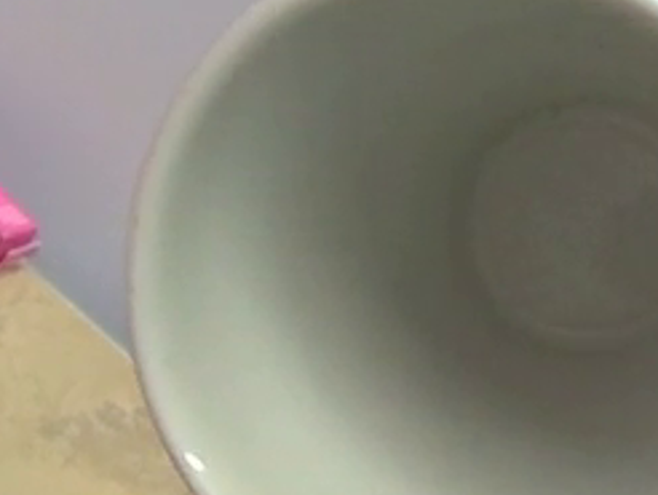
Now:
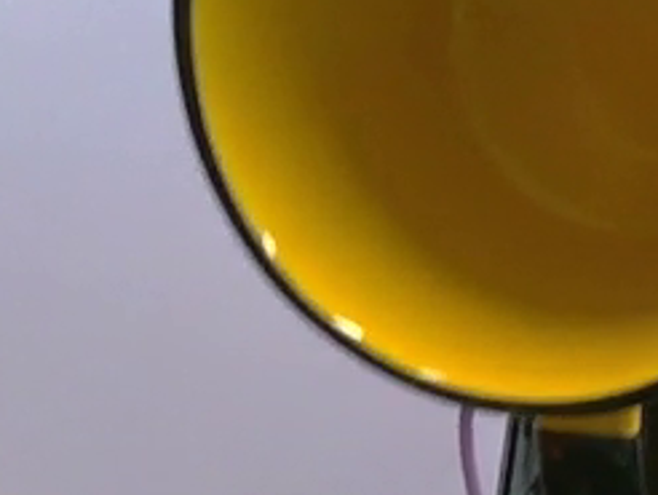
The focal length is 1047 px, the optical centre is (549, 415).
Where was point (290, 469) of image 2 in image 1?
hidden
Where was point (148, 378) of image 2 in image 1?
out of view
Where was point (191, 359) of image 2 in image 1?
out of view
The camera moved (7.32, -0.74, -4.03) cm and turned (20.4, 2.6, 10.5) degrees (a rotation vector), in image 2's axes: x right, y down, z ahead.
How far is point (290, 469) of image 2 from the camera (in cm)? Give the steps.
Same point in image 1: hidden, so can't triangulate
Depth by eye ~ 76.5 cm
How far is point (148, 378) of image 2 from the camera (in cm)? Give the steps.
Same point in image 1: out of view, so can't triangulate
Depth by eye ~ 77.4 cm
